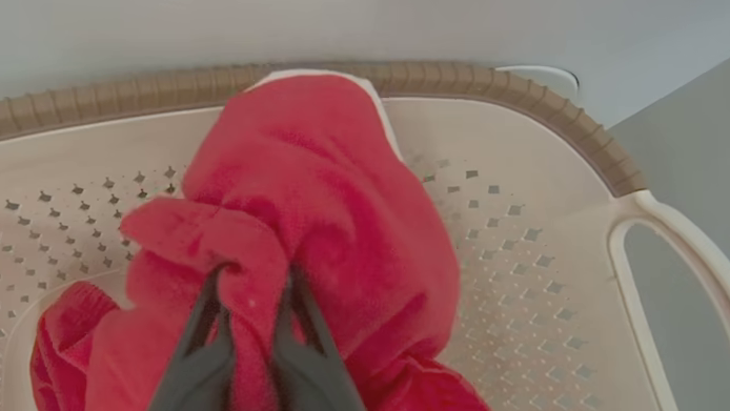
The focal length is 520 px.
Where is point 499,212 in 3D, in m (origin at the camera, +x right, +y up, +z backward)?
(0.064, -0.004, -0.272)

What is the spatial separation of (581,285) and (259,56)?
17.1 cm

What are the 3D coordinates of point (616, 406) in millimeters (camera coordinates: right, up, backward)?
(101, -83, -228)

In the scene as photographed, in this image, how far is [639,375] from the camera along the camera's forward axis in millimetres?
224

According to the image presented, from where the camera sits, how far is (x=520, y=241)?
26.8cm

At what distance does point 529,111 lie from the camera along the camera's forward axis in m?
0.234

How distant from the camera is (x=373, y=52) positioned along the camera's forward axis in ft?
0.714

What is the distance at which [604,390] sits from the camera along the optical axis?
23.3cm

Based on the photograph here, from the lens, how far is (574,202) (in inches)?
9.61

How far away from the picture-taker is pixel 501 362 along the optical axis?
10.81 inches

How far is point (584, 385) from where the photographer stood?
240 mm

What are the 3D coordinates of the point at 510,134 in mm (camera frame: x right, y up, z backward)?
(62, 31, -244)

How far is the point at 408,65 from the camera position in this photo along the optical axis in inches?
8.67
